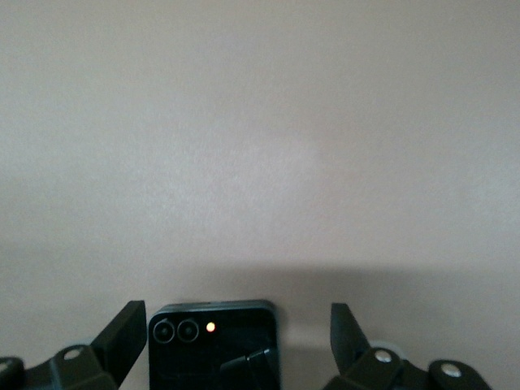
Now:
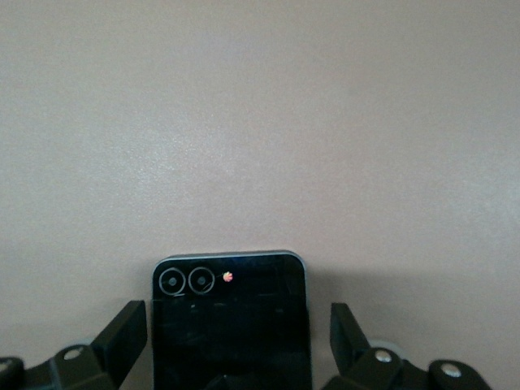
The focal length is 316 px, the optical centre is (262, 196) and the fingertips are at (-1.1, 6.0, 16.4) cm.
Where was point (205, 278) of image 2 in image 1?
[191, 328]
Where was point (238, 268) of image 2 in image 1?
[219, 320]
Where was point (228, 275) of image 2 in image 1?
[211, 326]
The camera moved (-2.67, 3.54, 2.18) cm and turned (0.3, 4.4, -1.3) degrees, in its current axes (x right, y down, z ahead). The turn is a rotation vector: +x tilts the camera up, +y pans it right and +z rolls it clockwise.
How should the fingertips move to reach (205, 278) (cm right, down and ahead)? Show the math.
In image 1: (191, 328)
Lens distortion: small
With the camera's turn undone = (191, 328) rotated by (-0.3, -4.4, 1.3) degrees = (162, 331)
Parallax in y = 331 - 278 = 53 px
Pixels from centre = 331 - 196 = 135 px
Depth = (focal length * move down - pixels from centre * move ahead) / parallax = (316 * 3.54 - 135 * 2.18) / 53 = (1118.64 - 294.3) / 53 = 824.34 / 53 = 15.6 cm
Right of the camera = (x - centre x) * depth / focal length = (205 - 262) * 15.6 / 316 = -2.8 cm
Down from the camera = (y - centre y) * depth / focal length = (278 - 196) * 15.6 / 316 = 4.0 cm
Offset = (right, down, depth) - fingertips = (-2.8, 4.0, 15.6) - (-1.1, 6.0, 16.4) = (-1.7, -2.0, -0.8) cm
Between the fingers? no
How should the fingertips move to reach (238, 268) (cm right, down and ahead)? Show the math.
In image 1: (219, 320)
Lens distortion: small
With the camera's turn undone = (219, 320) rotated by (-0.3, -4.4, 1.3) degrees = (191, 322)
Parallax in y = 322 - 268 = 54 px
Pixels from centre = 322 - 196 = 126 px
Depth = (focal length * move down - pixels from centre * move ahead) / parallax = (316 * 3.54 - 126 * 2.18) / 54 = (1118.64 - 274.68) / 54 = 843.96 / 54 = 15.6 cm
Right of the camera = (x - centre x) * depth / focal length = (238 - 262) * 15.6 / 316 = -1.2 cm
Down from the camera = (y - centre y) * depth / focal length = (268 - 196) * 15.6 / 316 = 3.6 cm
Offset = (right, down, depth) - fingertips = (-1.2, 3.6, 15.6) - (-1.1, 6.0, 16.4) = (-0.1, -2.4, -0.8) cm
Between the fingers? no
